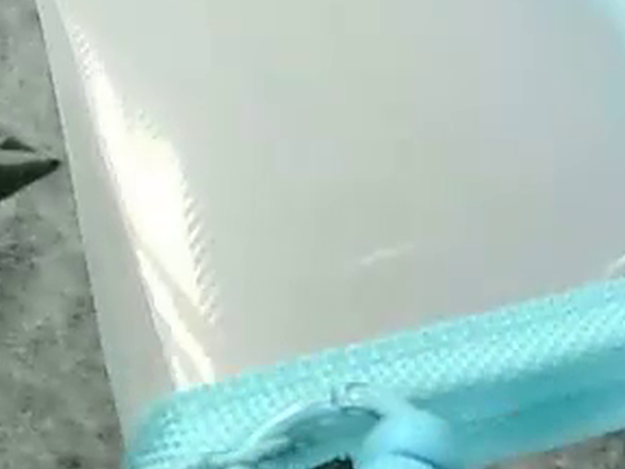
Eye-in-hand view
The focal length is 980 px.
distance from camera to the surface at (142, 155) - 25 centimetres
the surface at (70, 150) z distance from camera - 26 centimetres
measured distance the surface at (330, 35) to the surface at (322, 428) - 15 centimetres
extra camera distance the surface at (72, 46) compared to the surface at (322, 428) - 13 centimetres
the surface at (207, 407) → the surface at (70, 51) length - 15 centimetres
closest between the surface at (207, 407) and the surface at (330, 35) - the surface at (207, 407)
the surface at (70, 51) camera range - 26 centimetres
